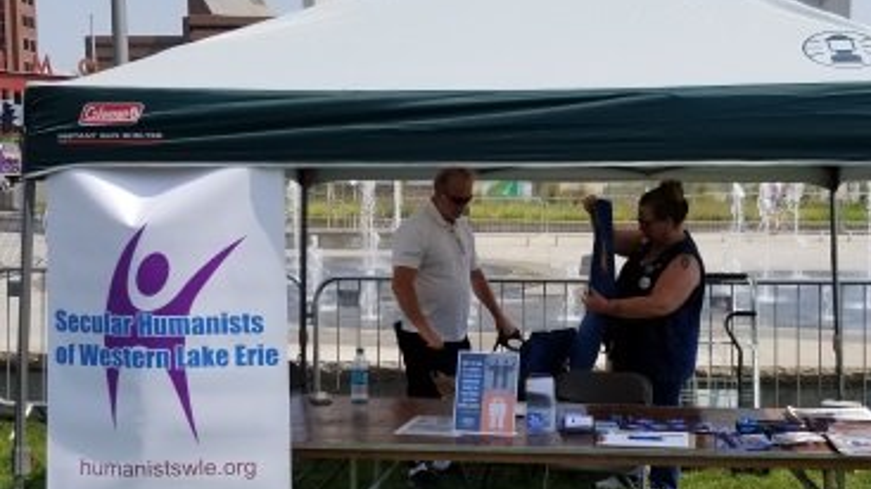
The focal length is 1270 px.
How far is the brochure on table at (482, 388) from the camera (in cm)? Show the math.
Endpoints: (487, 352), (487, 435)
Physical span ≈ 33.5 cm
Span in the image = 435 − 352 = 83 px
Depth = focal length × physical span / span in the image = 1270 × 33.5 / 83 = 512.6 cm
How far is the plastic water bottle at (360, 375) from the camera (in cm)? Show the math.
Endpoints: (358, 348), (359, 403)
Physical span ≈ 25.4 cm
Span in the image = √((359 − 358)² + (403 − 348)²) = 55 px
Depth = focal length × physical span / span in the image = 1270 × 25.4 / 55 = 586.5 cm
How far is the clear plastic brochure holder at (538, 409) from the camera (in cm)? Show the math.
Endpoints: (541, 376), (540, 435)
Physical span ≈ 24.2 cm
Span in the image = √((541 − 540)² + (435 − 376)²) = 59 px
Depth = focal length × physical span / span in the image = 1270 × 24.2 / 59 = 520.9 cm
